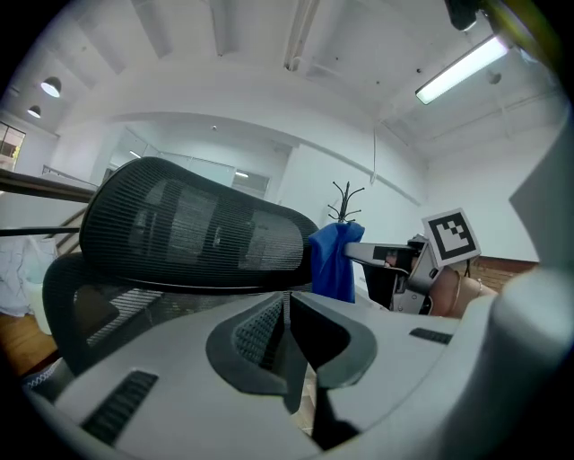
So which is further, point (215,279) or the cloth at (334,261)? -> the cloth at (334,261)
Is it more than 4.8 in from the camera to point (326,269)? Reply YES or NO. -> YES
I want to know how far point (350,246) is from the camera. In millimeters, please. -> 205 mm
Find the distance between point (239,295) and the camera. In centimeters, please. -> 20.6 cm
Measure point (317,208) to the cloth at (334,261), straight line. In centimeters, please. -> 128.0 cm
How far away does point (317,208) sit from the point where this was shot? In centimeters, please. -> 143.6 cm
